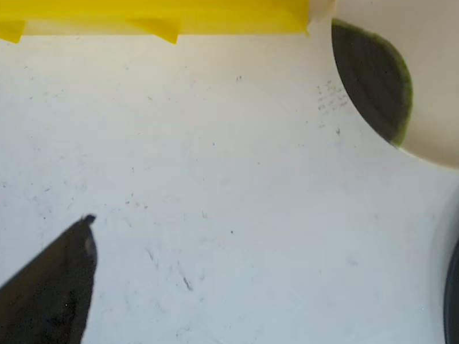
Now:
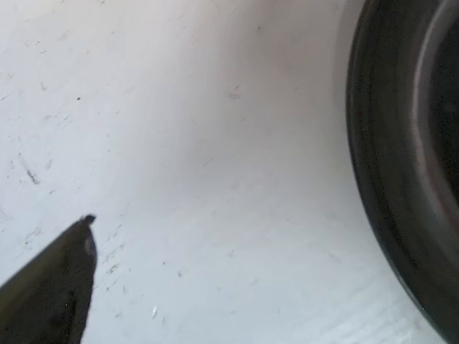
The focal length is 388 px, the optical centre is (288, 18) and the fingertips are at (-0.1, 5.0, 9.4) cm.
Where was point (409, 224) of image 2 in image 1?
out of view
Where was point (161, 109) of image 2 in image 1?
[296, 257]
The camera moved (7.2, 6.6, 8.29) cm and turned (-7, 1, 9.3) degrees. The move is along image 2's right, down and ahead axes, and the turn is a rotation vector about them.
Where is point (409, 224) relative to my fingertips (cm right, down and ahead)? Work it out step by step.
Match in image 1: out of view, so can't triangulate
Estimated depth ~ 11.8 cm
Right of the camera ~ 3.7 cm
Down from the camera ~ 5.9 cm
Offset = (right, down, depth) - fingertips = (3.7, 5.9, 11.8) - (-0.1, 5.0, 9.4) = (3.8, 0.9, 2.4) cm
Would the fingertips close on that exact spot? no
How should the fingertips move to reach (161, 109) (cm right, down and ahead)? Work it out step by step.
Match in image 1: (296, 257)
Lens distortion: small
With the camera's turn undone = (296, 257) rotated by (7, -1, -9.3) degrees = (321, 192)
Shift in x = 321 - 161 = 160 px
Pixels from centre = 321 - 288 = 33 px
Depth = (focal length * move right - pixels from centre * move ahead) / shift = (388 * 7.2 - 33 * 8.29) / 160 = (2793.6 - 273.57) / 160 = 2520.03 / 160 = 15.8 cm
Right of the camera ~ -5.2 cm
Down from the camera ~ 3.5 cm
Offset = (right, down, depth) - fingertips = (-5.2, 3.5, 15.8) - (-0.1, 5.0, 9.4) = (-5.1, -1.5, 6.4) cm
Would the fingertips close on that exact spot? no
